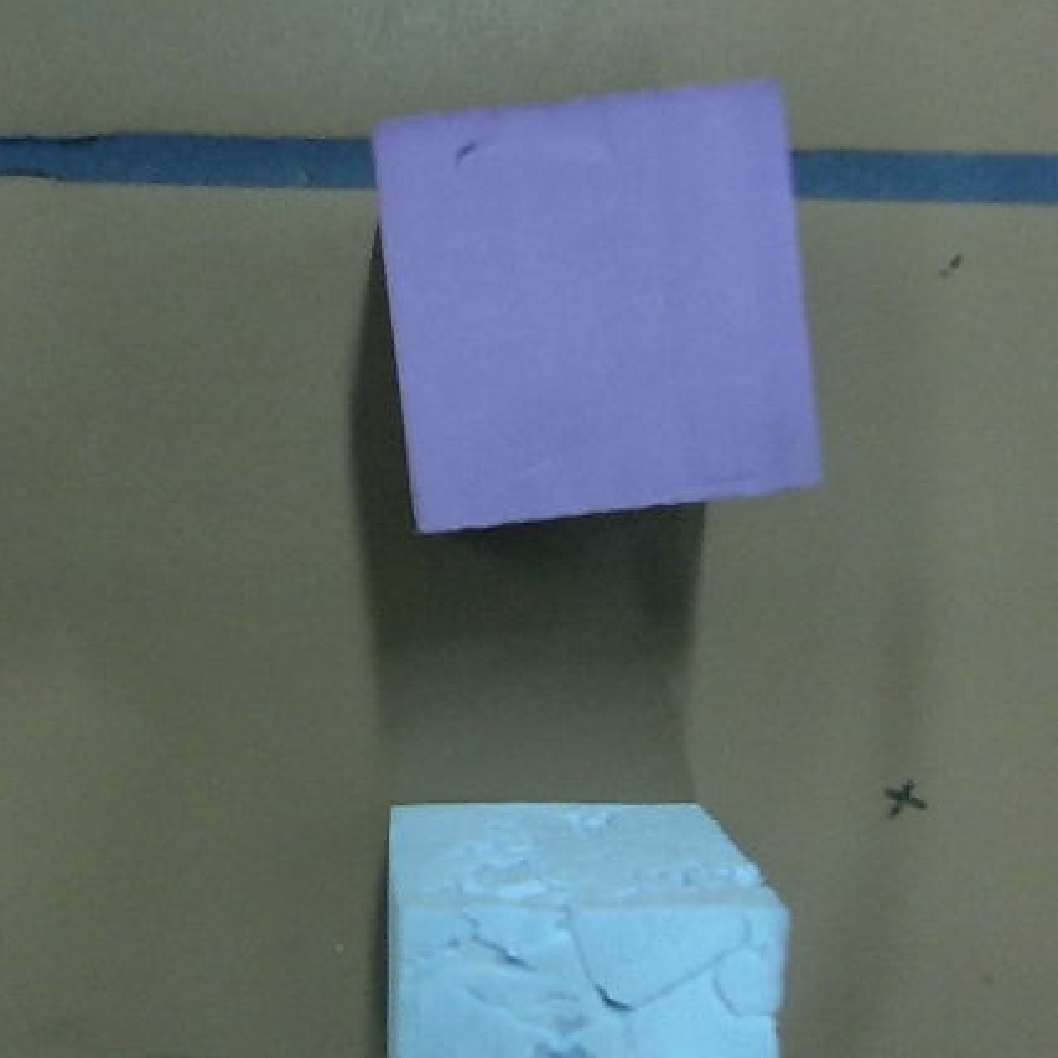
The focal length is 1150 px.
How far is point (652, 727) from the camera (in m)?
0.24
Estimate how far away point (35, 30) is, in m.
0.25
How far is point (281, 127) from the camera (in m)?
0.25
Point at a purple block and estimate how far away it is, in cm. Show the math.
Location: (598, 278)
Edges: (576, 102), (618, 509)
Apparent size = √((618 − 576)² + (509 − 102)²) = 409 px
Physical size ≈ 6.8 cm
Depth = focal length × physical size / apparent size = 1150 × 6.8 / 409 = 19.1 cm
